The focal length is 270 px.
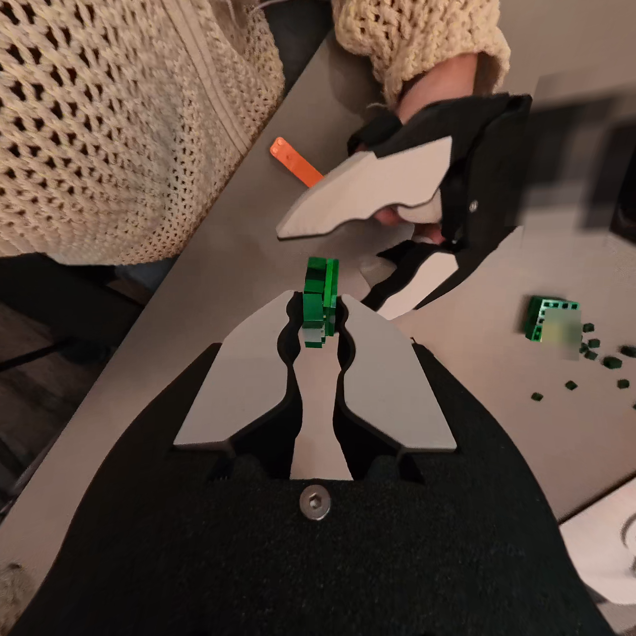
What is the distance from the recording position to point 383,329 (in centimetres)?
10.1

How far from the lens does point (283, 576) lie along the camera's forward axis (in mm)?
41

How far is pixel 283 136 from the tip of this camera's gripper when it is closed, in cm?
18.7

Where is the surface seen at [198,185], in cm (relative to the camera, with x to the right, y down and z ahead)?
(-10.8, -12.1, 24.2)

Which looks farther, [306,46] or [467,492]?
[306,46]

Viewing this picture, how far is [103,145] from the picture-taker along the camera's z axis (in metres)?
0.15

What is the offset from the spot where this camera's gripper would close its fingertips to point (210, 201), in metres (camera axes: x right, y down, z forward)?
(-0.111, -0.111, 0.132)

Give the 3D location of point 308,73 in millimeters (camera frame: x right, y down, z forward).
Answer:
(-8, -209, 228)

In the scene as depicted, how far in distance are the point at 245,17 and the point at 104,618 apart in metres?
0.37

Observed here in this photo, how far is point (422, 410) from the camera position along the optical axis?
0.233 feet

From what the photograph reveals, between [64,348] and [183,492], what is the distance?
1366 millimetres

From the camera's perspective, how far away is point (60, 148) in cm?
13.8

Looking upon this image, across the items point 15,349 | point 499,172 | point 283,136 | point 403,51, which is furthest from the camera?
point 15,349

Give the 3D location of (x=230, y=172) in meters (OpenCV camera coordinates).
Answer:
(-0.088, -0.146, 0.269)

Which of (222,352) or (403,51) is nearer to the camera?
(222,352)

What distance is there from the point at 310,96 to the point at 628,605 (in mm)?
721

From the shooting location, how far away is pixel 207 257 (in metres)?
0.28

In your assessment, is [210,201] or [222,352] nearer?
[222,352]

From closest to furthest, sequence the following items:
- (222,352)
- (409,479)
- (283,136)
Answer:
1. (409,479)
2. (222,352)
3. (283,136)

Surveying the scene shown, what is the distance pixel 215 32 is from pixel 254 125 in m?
0.09

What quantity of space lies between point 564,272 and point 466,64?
0.20 metres

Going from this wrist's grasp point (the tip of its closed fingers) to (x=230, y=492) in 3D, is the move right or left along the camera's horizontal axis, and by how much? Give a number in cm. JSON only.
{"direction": "left", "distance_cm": 1.7}

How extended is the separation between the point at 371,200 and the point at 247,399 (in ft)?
0.35

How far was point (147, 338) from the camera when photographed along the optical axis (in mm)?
311

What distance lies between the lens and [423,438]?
0.07 m

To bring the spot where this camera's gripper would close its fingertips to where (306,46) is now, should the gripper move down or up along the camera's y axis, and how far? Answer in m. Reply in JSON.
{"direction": "up", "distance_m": 0.281}

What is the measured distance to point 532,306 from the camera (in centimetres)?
25.9
